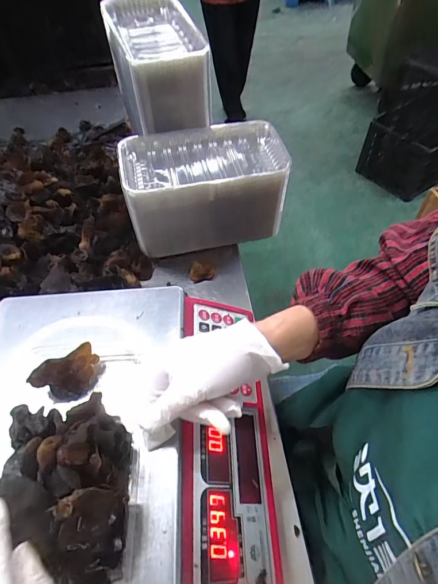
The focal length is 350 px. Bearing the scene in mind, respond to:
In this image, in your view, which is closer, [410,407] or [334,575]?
[410,407]

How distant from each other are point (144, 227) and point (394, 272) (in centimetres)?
33.7

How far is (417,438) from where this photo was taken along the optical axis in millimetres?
232

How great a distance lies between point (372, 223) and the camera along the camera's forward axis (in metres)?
1.86

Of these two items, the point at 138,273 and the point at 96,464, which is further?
the point at 138,273

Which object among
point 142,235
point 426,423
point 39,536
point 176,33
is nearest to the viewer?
point 426,423

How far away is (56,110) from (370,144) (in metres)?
1.72

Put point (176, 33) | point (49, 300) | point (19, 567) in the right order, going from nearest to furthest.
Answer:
point (19, 567) < point (49, 300) < point (176, 33)

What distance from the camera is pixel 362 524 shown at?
0.915 feet

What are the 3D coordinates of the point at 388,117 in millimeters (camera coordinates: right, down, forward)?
(953, -979, 1981)

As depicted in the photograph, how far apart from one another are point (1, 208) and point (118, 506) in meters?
0.43

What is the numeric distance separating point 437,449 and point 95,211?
57.1 centimetres

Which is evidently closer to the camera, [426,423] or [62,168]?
[426,423]

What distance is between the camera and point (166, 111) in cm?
67.0

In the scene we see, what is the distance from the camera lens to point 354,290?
32.6 centimetres

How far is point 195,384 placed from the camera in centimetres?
27.7

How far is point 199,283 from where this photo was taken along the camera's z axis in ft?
1.85

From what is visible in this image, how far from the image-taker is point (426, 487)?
0.22 metres

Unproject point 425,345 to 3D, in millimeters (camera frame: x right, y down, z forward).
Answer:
(137, 35, 235)

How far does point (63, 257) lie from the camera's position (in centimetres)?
50.1

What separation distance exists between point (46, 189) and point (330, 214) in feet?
5.08

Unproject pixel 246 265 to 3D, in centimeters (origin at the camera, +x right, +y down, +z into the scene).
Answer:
(11.9, -11.2, 150.9)

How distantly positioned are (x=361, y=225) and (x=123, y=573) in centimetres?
186.9
